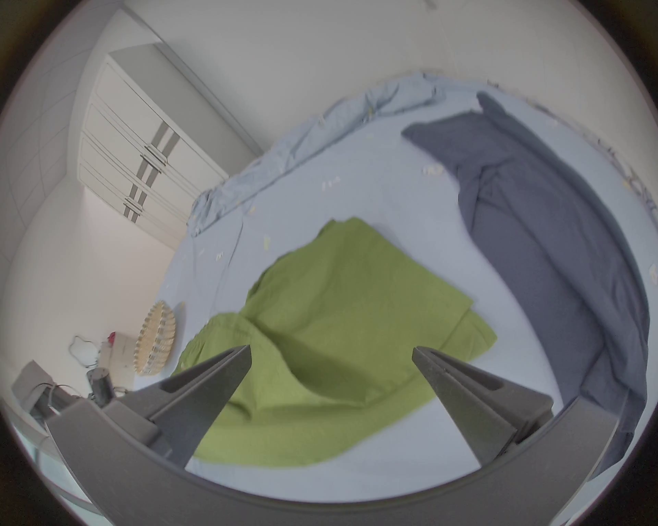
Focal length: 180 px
(1) How far does the point at 384,154 lie from the point of view of this shot?
Solution: 350 mm
(2) Which one is farther, camera-wise: the point at 429,133 or the point at 195,253?
Solution: the point at 195,253
(3) Seen from the camera, which is farther off, the point at 289,107 or the point at 433,377?
Solution: the point at 289,107
